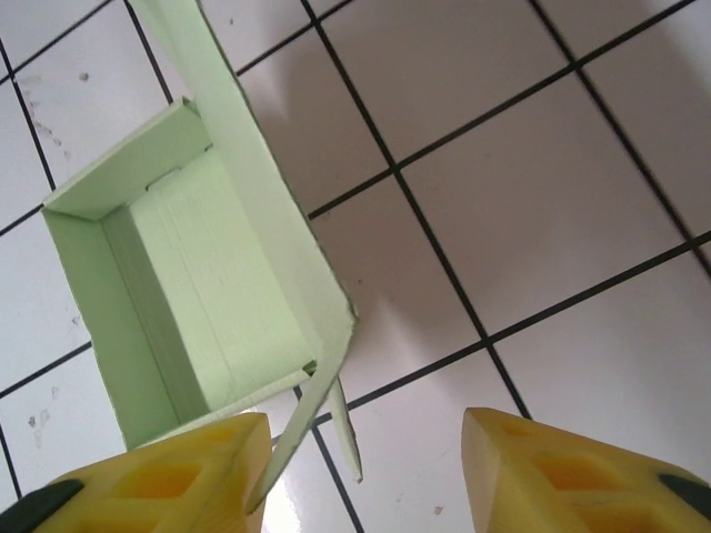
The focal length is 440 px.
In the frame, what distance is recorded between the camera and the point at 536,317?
0.21 m

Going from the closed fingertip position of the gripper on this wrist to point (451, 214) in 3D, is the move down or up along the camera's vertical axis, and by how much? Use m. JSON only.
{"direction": "up", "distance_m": 0.063}

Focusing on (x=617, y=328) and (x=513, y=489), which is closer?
(x=513, y=489)

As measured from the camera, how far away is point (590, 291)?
20.4cm

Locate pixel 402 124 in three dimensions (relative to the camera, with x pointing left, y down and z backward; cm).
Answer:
(-2.5, -7.7, -23.2)

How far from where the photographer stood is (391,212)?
0.754 feet

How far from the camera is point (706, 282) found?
192 millimetres

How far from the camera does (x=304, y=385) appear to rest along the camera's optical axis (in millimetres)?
234

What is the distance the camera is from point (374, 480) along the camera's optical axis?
0.22 m

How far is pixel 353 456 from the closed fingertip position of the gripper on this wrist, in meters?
0.14

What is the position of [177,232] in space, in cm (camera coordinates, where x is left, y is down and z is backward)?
(10.6, -2.3, -26.0)

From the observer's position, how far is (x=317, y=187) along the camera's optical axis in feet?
0.79

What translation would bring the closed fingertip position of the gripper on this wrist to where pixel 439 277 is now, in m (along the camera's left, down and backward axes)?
(-0.040, -0.031, -0.128)

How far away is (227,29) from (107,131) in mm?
101

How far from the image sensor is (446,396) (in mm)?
216

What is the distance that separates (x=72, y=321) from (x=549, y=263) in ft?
0.92

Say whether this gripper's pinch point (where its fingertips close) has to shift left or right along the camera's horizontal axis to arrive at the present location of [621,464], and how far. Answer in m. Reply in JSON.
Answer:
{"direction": "right", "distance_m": 0.038}

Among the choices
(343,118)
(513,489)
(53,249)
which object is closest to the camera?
(513,489)

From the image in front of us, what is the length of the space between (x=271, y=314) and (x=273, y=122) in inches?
4.30

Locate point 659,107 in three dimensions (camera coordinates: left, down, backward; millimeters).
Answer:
(-141, -76, -202)

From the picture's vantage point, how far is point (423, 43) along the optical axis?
232mm

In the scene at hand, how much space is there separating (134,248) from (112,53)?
13.0 centimetres

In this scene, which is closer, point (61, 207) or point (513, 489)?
point (513, 489)

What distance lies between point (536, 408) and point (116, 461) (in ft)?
0.61

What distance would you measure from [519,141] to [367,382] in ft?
0.47

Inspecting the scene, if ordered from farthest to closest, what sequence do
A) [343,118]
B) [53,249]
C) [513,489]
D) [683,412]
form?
[53,249]
[343,118]
[683,412]
[513,489]

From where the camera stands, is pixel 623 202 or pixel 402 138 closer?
pixel 623 202
